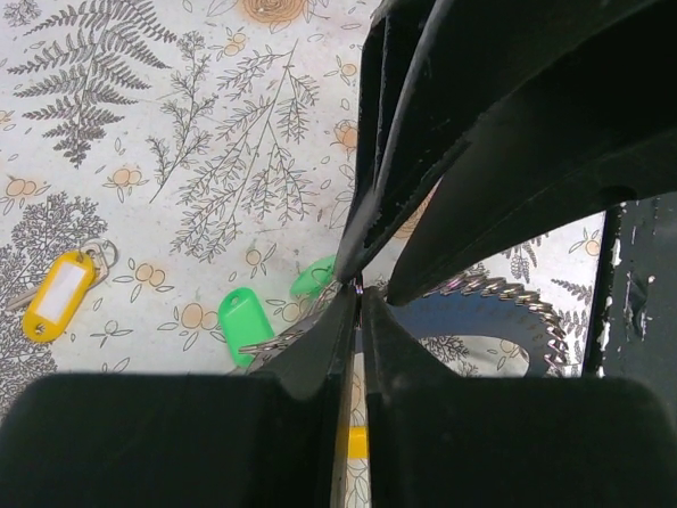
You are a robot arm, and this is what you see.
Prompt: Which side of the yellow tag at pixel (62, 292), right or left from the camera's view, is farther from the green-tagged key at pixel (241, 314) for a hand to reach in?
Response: Left.

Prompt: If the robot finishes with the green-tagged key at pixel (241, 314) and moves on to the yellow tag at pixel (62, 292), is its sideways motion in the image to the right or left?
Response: Left.

